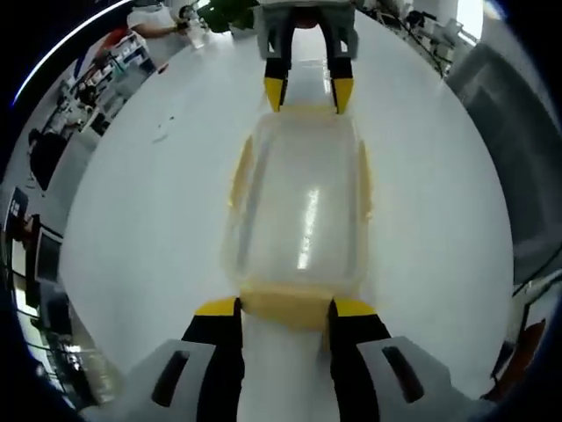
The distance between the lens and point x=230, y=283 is 15.6 cm.
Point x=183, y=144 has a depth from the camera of 24.1 cm.
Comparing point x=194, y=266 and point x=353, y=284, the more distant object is point x=194, y=266.
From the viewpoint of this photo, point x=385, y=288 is 13.3 cm away.
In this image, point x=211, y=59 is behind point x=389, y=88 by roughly 18.3 cm.
